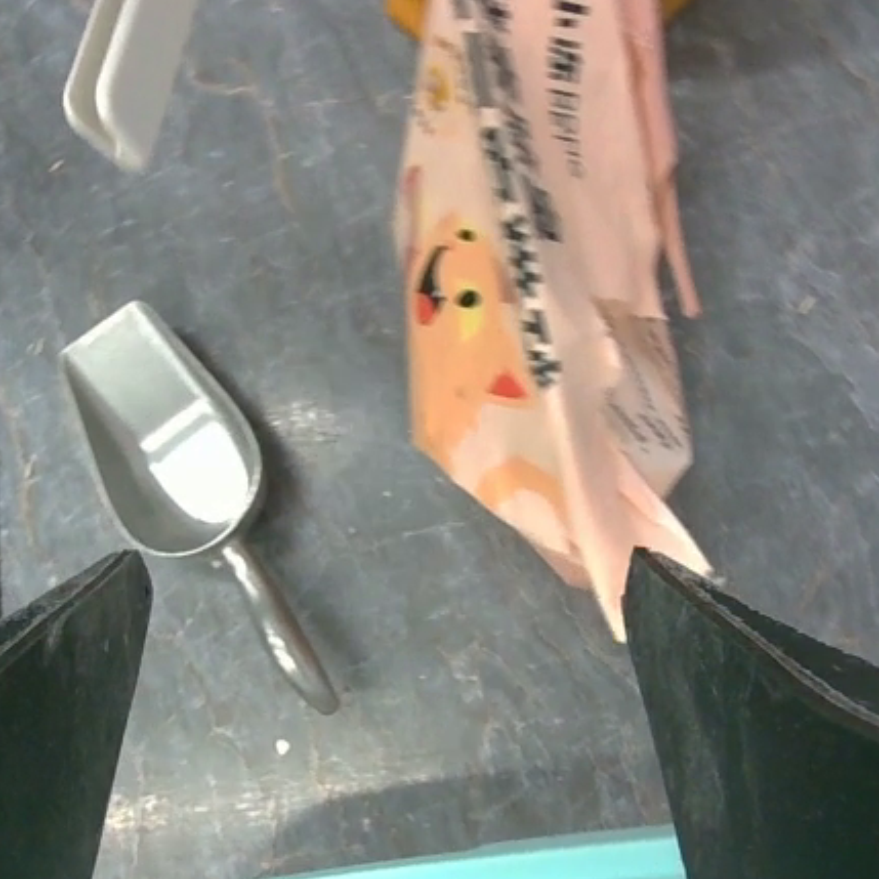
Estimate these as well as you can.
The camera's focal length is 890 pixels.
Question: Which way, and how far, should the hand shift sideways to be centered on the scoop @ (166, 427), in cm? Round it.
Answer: 12 cm to the left

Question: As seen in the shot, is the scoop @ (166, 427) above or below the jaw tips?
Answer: above

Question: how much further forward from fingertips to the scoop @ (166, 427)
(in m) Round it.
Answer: ~0.24 m

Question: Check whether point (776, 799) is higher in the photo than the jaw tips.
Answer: no

